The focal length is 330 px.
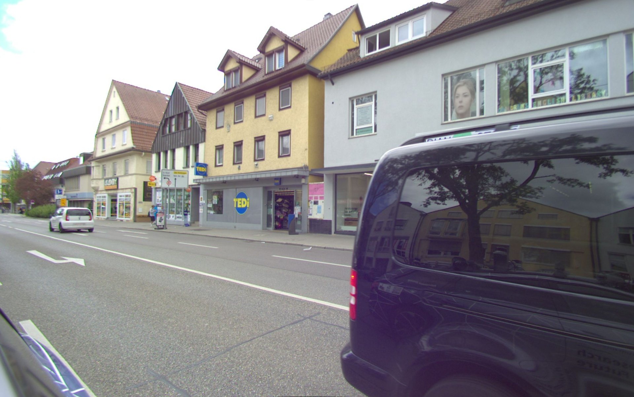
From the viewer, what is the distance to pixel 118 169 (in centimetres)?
3588

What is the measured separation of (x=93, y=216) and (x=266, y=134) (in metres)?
11.0

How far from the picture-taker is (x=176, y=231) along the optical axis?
21967 millimetres

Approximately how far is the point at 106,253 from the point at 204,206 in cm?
1439

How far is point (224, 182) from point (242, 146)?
9.01ft

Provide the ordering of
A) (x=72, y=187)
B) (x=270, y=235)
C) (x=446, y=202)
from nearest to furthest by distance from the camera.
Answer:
1. (x=446, y=202)
2. (x=270, y=235)
3. (x=72, y=187)

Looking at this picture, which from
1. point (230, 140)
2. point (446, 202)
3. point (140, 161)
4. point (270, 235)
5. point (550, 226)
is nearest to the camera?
point (446, 202)

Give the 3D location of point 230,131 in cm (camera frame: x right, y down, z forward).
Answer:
(-559, -440, 2269)

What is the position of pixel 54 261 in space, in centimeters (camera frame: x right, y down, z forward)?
(-688, 166, 879)

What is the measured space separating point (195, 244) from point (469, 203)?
516 inches

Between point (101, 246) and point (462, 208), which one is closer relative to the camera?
point (462, 208)

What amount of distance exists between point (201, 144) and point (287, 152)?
29.9ft

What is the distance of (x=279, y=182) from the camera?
18931mm

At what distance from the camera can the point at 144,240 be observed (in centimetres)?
1503

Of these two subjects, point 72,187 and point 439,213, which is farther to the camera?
point 72,187

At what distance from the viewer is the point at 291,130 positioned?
18722mm

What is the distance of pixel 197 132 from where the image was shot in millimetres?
25136

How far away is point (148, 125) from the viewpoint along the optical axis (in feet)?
114

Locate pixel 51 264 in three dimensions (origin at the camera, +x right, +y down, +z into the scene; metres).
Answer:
(-6.58, 1.65, 8.31)

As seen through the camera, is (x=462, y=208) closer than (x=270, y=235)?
Yes

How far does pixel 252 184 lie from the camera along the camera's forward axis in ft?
67.8

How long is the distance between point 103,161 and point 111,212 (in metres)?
5.86

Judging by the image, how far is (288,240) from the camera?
48.9 ft
